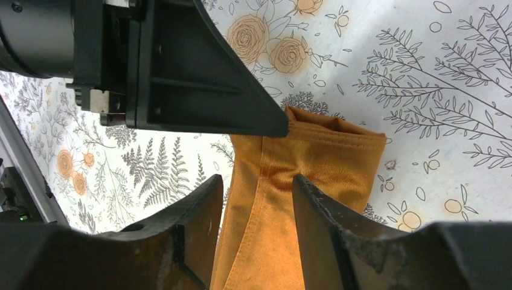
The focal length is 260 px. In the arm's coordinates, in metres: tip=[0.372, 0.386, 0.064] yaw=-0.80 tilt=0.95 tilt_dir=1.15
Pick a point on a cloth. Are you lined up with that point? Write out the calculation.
Cloth: at (329, 150)
Spot straight below the gripper: (281, 173)
Gap right in the image ≈ 0.034 m
Gap up in the image ≈ 0.016 m
Image right, in the arm's axes = (cos(yaw), sin(yaw)) = (cos(-0.80), sin(-0.80)) = (0.697, -0.717)
Image up, in the arm's axes = (-sin(yaw), cos(yaw)) = (0.717, 0.697)
Move = gap right × image right + gap up × image up = 0.034 × (0.697, -0.717) + 0.016 × (0.717, 0.697) = (0.035, -0.013) m
New position = tip + move = (0.372, 0.386) + (0.035, -0.013) = (0.407, 0.373) m
Distance to move = √(0.035² + (-0.013)²) = 0.037 m
Lined up (within 0.02 m)? 0.037 ≥ 0.02, so no
